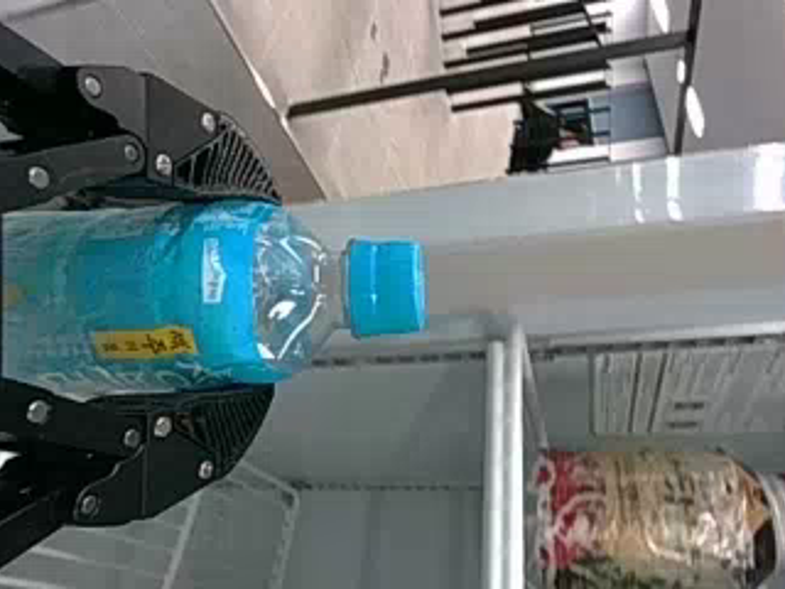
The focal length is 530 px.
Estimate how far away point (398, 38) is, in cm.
205.9
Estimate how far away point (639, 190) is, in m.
0.22
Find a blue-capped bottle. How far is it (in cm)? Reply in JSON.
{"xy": [177, 298], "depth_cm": 14.4}
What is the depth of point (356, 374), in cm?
33.9
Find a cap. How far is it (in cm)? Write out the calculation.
Pixel: (386, 263)
Endpoints: (387, 241), (387, 332)
Size in the image = 332 − 241 = 91 px
Physical size ≈ 2.9 cm
Distance = focal length × physical size / size in the image = 530 × 2.9 / 91 = 16.9 cm
